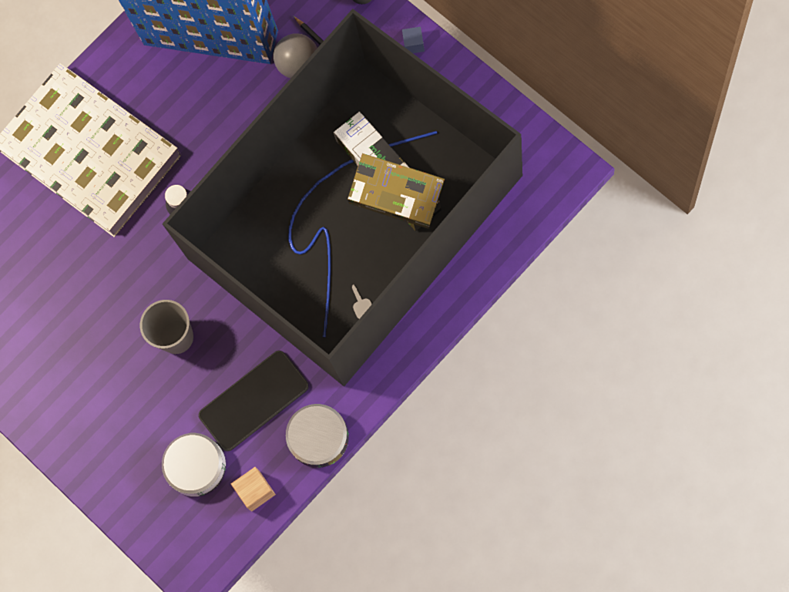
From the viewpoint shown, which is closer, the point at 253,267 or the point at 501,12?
the point at 253,267

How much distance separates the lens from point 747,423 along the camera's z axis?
9.991ft

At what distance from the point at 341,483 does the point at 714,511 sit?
0.686 meters

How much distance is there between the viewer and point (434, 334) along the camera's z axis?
7.667ft

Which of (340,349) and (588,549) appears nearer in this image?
(340,349)

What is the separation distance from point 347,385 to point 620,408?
35.14 inches

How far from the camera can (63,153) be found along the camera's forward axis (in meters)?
2.424

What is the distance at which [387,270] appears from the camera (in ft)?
7.758

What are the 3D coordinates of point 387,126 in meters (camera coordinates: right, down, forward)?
(-0.011, -0.249, 2.422)

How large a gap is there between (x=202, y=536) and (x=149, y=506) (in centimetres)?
8.8

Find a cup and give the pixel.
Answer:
(166, 327)

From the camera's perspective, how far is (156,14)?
2364 millimetres

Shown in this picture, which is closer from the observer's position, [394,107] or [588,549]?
[394,107]

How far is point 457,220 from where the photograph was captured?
7.355ft

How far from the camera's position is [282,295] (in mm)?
2368

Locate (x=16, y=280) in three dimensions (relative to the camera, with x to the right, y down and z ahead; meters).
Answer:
(-0.552, -0.022, 2.412)

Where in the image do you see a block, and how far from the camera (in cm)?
(253, 489), 226.0 cm

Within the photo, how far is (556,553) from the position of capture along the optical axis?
301.3cm

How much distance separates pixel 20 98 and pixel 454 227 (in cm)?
140.6
